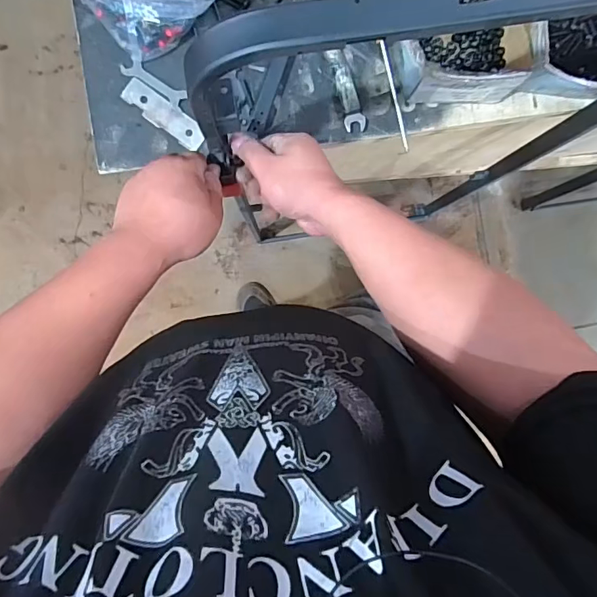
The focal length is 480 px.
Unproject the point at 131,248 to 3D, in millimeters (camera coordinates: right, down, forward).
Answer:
(-134, -42, 381)

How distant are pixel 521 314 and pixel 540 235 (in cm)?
129.9

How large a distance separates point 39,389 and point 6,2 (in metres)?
1.527

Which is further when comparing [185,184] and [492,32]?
[492,32]

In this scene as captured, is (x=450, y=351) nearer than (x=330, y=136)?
Yes

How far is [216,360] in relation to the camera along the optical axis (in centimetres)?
33.9

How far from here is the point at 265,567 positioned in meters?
0.219

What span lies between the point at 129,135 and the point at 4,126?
99.3 centimetres

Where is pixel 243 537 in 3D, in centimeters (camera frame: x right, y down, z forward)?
(-2.4, 10.4, 22.5)

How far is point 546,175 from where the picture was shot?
1530 millimetres

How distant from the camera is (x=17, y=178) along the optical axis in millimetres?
1354

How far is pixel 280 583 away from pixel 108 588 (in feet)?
0.227

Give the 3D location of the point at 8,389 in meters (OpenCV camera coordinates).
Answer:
(-0.186, 0.057, 0.313)

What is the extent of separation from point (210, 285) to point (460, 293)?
3.641 feet

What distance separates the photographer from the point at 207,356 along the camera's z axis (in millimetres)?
343

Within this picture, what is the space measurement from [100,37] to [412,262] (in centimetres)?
49.7

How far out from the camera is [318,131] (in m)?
0.612

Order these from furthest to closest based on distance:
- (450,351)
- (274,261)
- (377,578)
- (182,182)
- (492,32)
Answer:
(274,261) > (492,32) > (182,182) > (450,351) > (377,578)

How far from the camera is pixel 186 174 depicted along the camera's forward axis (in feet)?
1.343

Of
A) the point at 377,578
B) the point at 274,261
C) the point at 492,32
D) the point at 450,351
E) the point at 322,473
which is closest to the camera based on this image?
the point at 377,578

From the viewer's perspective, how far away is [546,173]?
5.042ft

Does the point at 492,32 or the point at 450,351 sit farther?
the point at 492,32

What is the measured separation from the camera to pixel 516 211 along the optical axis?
1479 millimetres
